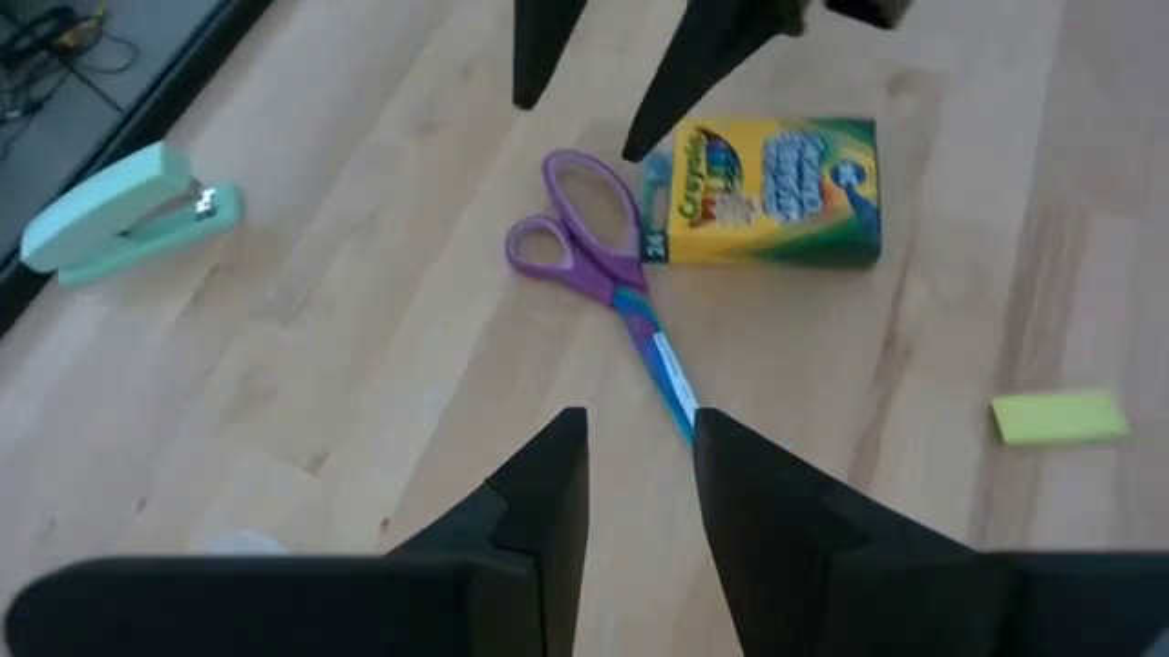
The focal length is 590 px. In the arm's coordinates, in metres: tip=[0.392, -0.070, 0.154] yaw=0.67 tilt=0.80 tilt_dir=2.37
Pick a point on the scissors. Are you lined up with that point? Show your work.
Scissors: at (598, 271)
Going straight down, the gripper lands at: (665, 539)
Offset right in the picture: about -0.027 m
Offset up in the picture: about 0.131 m
Picture right, in the arm's axes = (cos(yaw), sin(yaw)) = (cos(0.67), sin(0.67)) = (0.784, 0.621)
Picture up, in the arm's axes = (-sin(yaw), cos(yaw)) = (-0.621, 0.784)
Move = offset right * picture right + offset up * picture up = -0.027 * (0.784, 0.621) + 0.131 * (-0.621, 0.784) = (-0.103, 0.086) m
New position = tip + move = (0.392, -0.070) + (-0.103, 0.086) = (0.289, 0.016) m
Distance to move = sqrt((-0.103)^2 + 0.086^2) = 0.134 m
Lined up (within 0.02 m)? 0.134 >= 0.02, so no
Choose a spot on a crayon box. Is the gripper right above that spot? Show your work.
Crayon box: at (764, 181)
Going straight down, the gripper lands at: (665, 539)
Offset right in the picture: about 0.058 m
Offset up in the picture: about 0.161 m
Picture right, in the arm's axes = (cos(yaw), sin(yaw)) = (cos(0.67), sin(0.67)) = (0.784, 0.621)
Picture up, in the arm's axes = (-sin(yaw), cos(yaw)) = (-0.621, 0.784)
Move = offset right * picture right + offset up * picture up = 0.058 * (0.784, 0.621) + 0.161 * (-0.621, 0.784) = (-0.055, 0.162) m
New position = tip + move = (0.392, -0.070) + (-0.055, 0.162) = (0.337, 0.092) m
Distance to move = sqrt((-0.055)^2 + 0.162^2) = 0.171 m
Lined up (within 0.02 m)? 0.171 >= 0.02, so no
